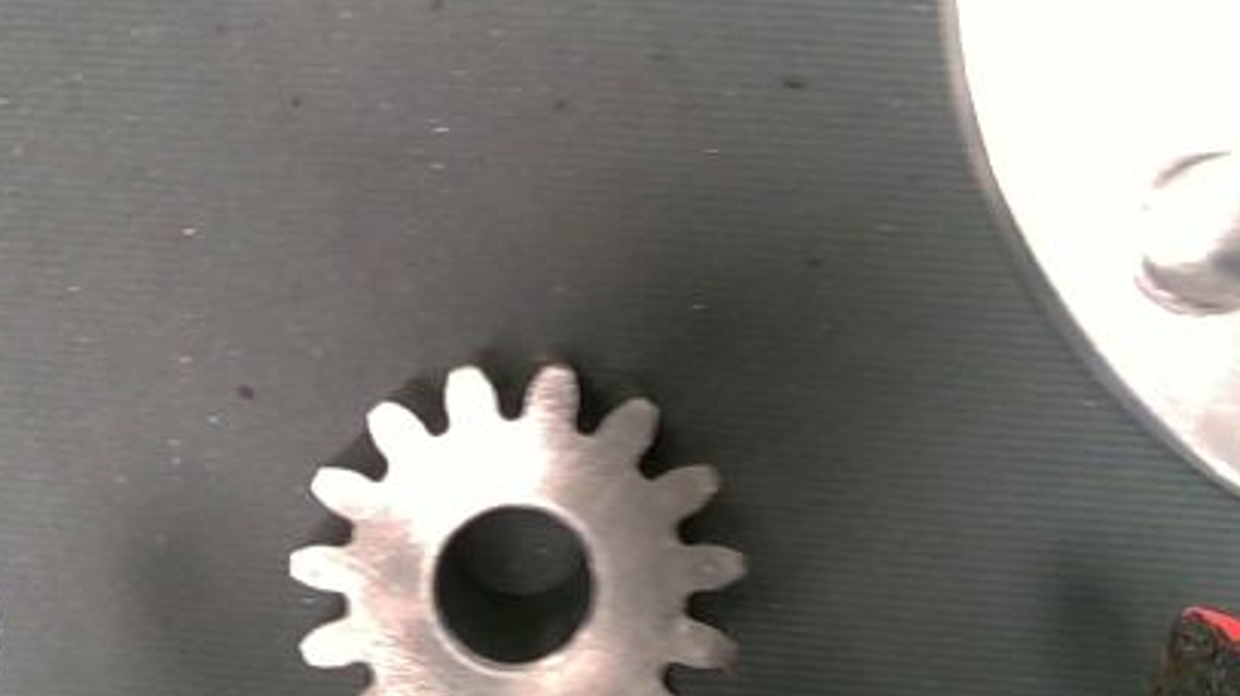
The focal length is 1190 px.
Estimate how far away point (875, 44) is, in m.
0.128
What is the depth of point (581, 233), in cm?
13.0
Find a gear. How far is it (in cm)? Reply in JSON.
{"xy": [471, 471], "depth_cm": 10.9}
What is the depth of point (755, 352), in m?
0.130
